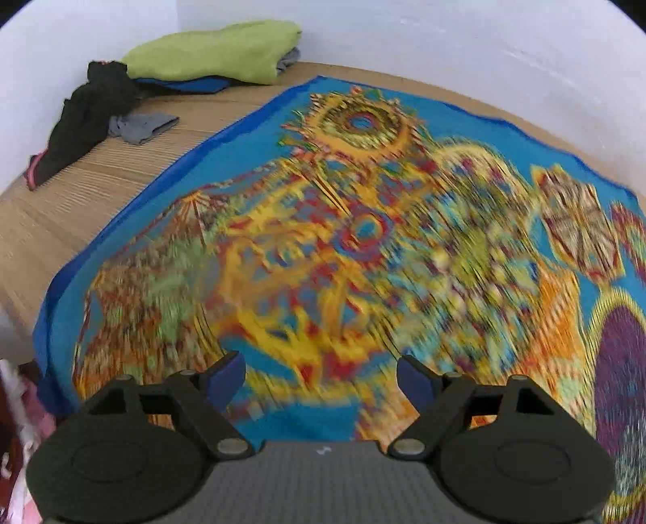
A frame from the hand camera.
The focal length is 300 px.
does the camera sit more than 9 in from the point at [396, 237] yes
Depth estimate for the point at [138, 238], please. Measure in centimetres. 28.3 cm
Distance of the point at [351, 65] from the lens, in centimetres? 64.0 cm
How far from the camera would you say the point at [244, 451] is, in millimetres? 58 mm
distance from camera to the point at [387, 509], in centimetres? 4.1 cm
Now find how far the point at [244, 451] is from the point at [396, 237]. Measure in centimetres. 25.9 cm
